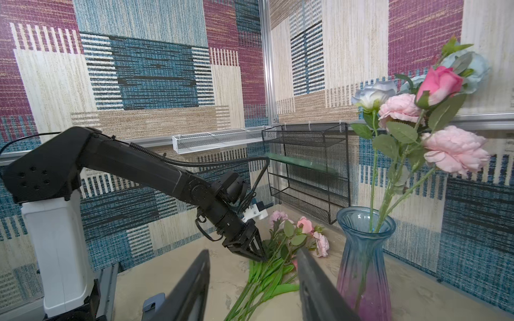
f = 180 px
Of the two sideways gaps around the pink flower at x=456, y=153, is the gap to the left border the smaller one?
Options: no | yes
no
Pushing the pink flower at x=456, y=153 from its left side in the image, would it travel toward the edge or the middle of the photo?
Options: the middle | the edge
the edge
